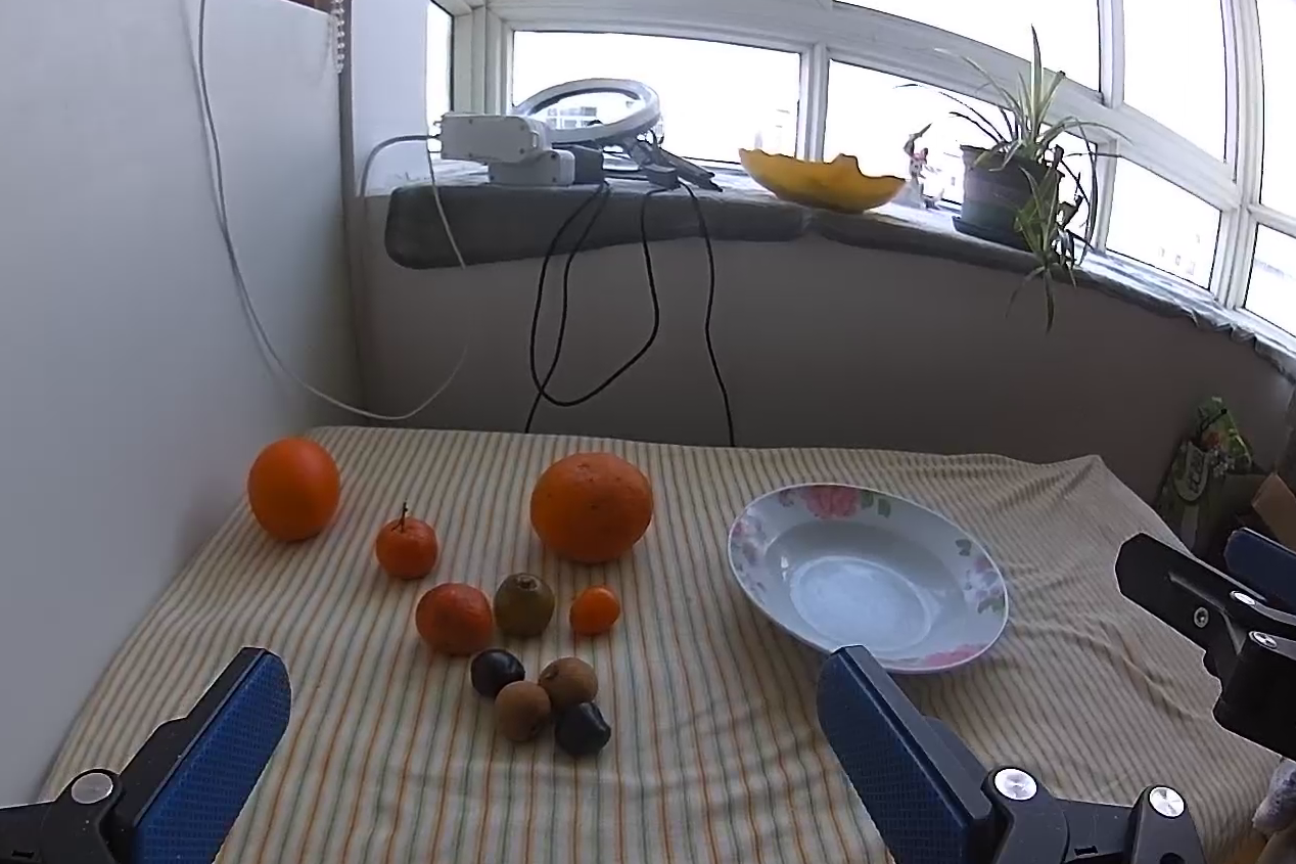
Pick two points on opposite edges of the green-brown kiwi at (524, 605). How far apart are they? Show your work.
True size ≈ 3.6 cm
Edges: (524, 573), (524, 639)
Size in pixels = 639 - 573 = 66 px
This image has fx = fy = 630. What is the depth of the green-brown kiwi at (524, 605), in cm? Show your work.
Depth = focal length × true size / size in pixels = 630 × 3.6 / 66 = 34.4 cm
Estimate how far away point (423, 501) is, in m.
0.440
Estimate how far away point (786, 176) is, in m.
0.568
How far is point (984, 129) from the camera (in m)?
0.554
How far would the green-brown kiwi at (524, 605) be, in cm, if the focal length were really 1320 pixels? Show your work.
Depth = focal length × true size / size in pixels = 1320 × 3.6 / 66 = 72.0 cm
